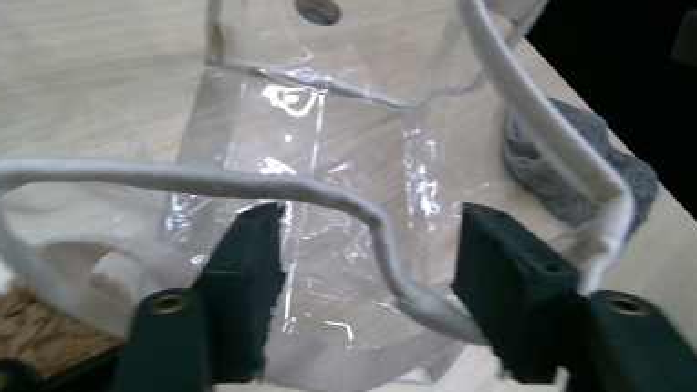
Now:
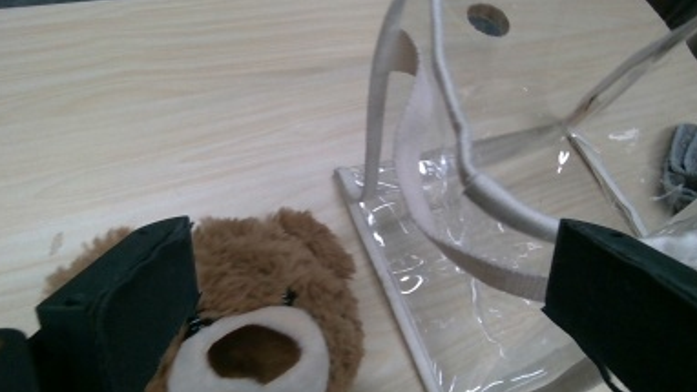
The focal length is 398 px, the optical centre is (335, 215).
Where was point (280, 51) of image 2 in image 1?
[65, 64]
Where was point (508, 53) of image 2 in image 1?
[341, 41]
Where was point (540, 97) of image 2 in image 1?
[380, 83]
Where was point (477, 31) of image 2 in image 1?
[306, 21]
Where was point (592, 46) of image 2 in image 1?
[425, 26]
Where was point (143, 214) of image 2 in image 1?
out of view
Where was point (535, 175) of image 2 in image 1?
[383, 165]
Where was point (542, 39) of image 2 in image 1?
[376, 23]
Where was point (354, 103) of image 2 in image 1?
[168, 114]
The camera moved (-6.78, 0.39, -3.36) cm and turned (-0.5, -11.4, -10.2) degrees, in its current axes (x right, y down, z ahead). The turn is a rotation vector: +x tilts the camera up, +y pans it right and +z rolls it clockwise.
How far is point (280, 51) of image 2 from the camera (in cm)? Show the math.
In image 1: (65, 64)
Lens distortion: small
With the camera's turn undone = (65, 64) rotated by (0.5, 11.4, 10.2) degrees = (194, 40)
Parallax in x = 194 - 280 = -86 px
Pixels from centre = 194 - 335 = -141 px
Depth = (focal length · move right - pixels from centre · move ahead) / parallax = (398 · (-6.78) - (-141) · (-3.36)) / (-86) = (-2698.44 - 473.76) / (-86) = -3172.2 / (-86) = 36.9 cm
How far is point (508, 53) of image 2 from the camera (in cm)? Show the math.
In image 1: (341, 41)
Lens distortion: small
With the camera's turn undone = (341, 41) rotated by (0.5, 11.4, 10.2) degrees = (454, 42)
Parallax in x = 454 - 508 = -54 px
Pixels from centre = 454 - 335 = 119 px
Depth = (focal length · move right - pixels from centre · move ahead) / parallax = (398 · (-6.78) - 119 · (-3.36)) / (-54) = (-2698.44 - (-399.84)) / (-54) = -2298.6 / (-54) = 42.6 cm
